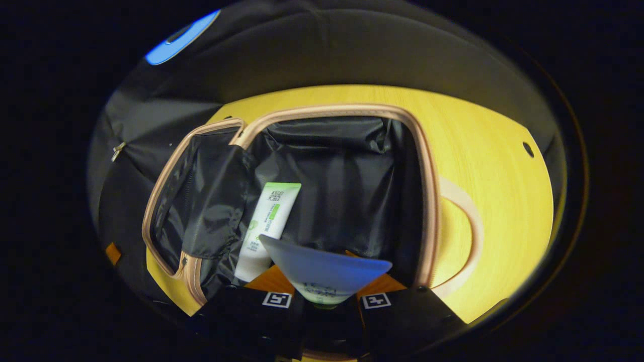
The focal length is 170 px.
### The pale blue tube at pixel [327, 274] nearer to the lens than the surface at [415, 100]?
Yes

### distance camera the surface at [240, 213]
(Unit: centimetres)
19.6 cm, roughly.

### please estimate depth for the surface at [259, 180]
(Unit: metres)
Somewhere near 0.219 m.

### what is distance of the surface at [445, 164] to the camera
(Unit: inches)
I'd say 7.4 in.

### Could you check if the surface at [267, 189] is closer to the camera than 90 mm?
No

